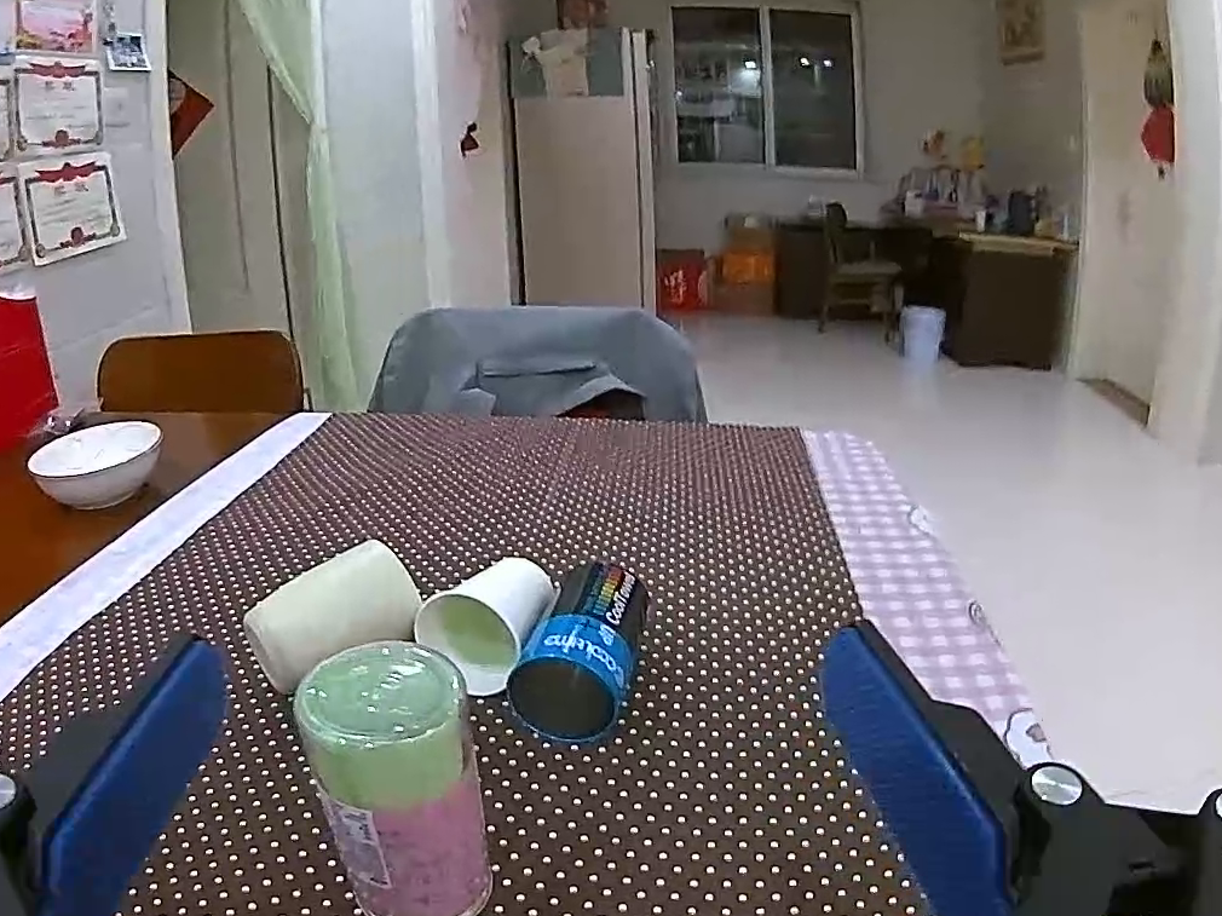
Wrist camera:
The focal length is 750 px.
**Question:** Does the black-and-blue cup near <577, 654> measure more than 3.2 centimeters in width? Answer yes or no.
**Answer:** Yes

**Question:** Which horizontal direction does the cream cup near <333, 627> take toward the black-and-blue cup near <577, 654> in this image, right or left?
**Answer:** right

